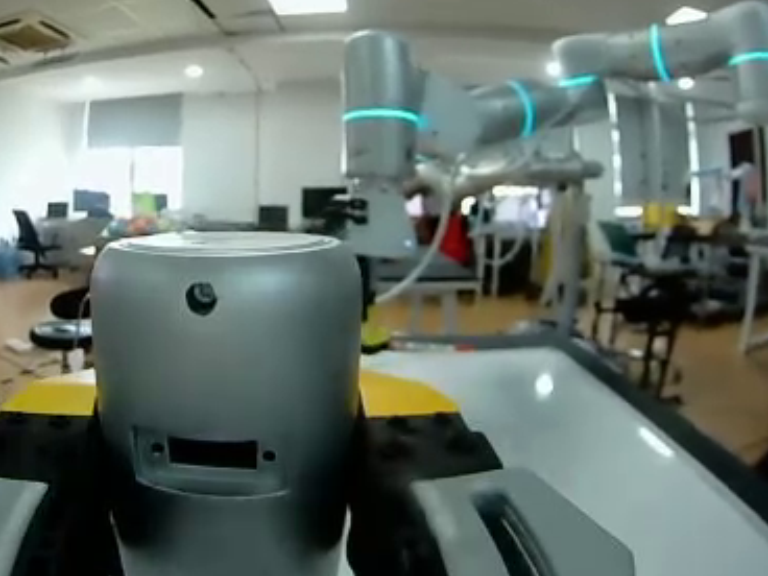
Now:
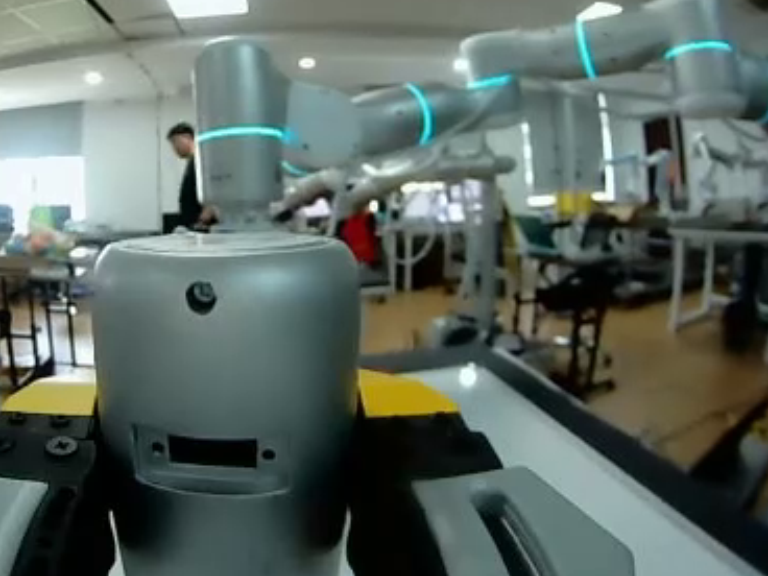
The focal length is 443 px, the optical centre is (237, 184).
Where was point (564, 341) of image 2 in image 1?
[638, 353]
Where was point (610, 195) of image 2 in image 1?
[695, 209]
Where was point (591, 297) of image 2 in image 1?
[667, 310]
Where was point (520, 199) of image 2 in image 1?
[607, 207]
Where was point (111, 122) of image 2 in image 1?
[211, 114]
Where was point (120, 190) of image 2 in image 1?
[217, 181]
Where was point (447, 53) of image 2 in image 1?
[540, 54]
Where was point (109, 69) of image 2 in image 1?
[209, 63]
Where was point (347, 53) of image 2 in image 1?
[443, 53]
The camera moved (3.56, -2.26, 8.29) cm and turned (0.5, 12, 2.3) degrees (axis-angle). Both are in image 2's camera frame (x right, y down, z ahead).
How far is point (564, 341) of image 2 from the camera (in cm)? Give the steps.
In image 1: (638, 353)
Lens distortion: too large to triangulate
Estimated depth ≈ 210.7 cm
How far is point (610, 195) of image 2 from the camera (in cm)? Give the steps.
In image 1: (695, 209)
Lens distortion: too large to triangulate
Estimated depth ≈ 357.5 cm
